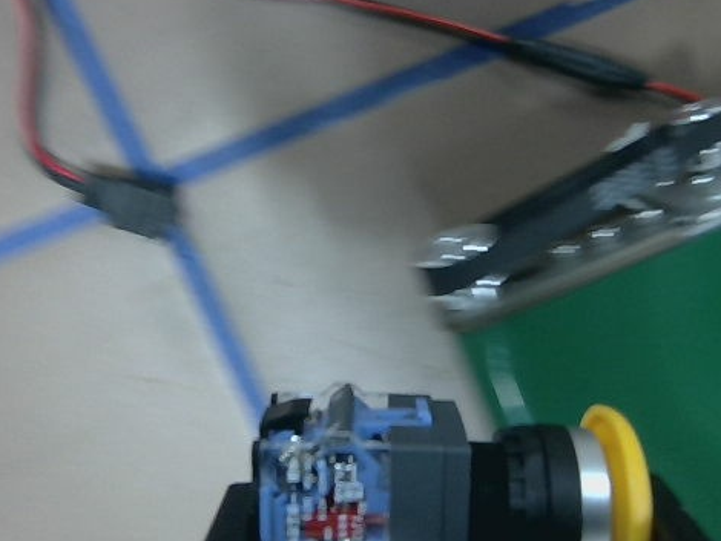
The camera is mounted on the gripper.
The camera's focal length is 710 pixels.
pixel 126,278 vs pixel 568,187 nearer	pixel 568,187
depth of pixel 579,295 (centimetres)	22.7
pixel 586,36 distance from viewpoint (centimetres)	27.4
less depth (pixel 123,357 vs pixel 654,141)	pixel 654,141
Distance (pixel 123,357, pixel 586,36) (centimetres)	23.0
